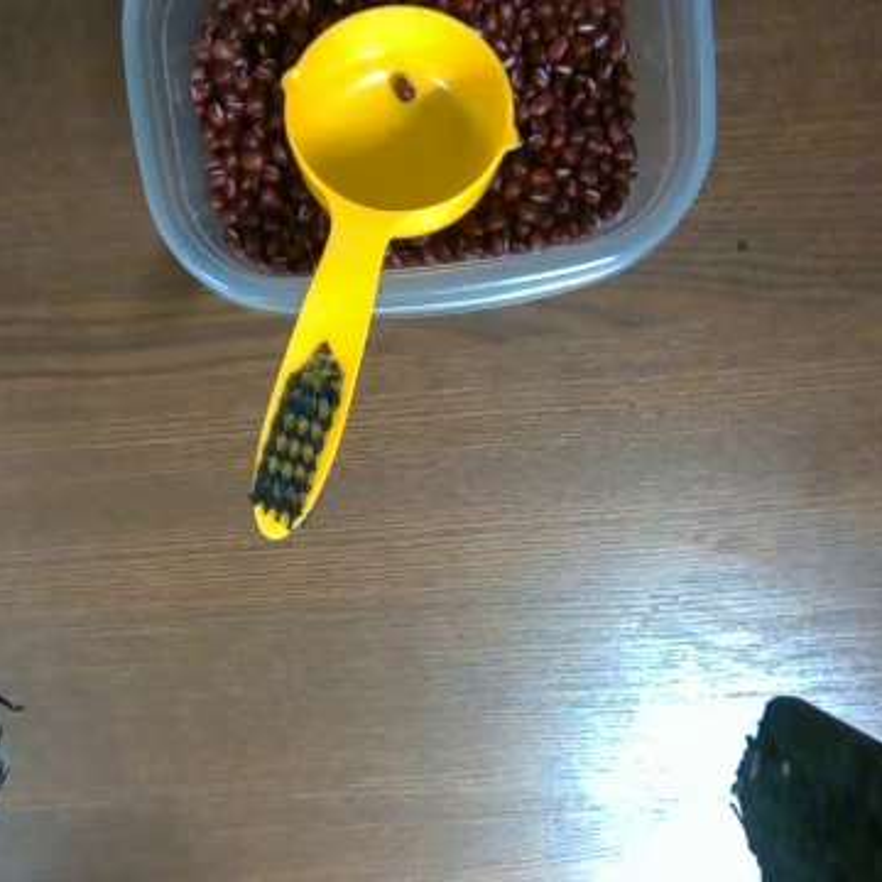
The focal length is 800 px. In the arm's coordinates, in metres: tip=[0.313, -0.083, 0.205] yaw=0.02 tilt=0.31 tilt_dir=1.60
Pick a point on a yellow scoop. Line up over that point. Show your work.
Yellow scoop: pixel (398, 84)
Going straight down, the gripper lands at: (382, 461)
Gap right in the picture ≈ 0.004 m
Gap up in the picture ≈ 0.126 m
Picture right, in the arm's axes = (cos(yaw), sin(yaw)) = (cos(0.02), sin(0.02)) = (1.000, 0.020)
Picture up, in the arm's axes = (-sin(yaw), cos(yaw)) = (-0.020, 1.000)
Move = gap right × picture right + gap up × picture up = 0.004 × (1.000, 0.020) + 0.126 × (-0.020, 1.000) = (0.001, 0.126) m
Target = tip + move = (0.313, -0.083) + (0.001, 0.126) = (0.314, 0.043) m
Distance to move = √(0.001² + 0.126²) = 0.126 m
Lined up already (within 0.02 m)? 0.126 ≥ 0.02, so no
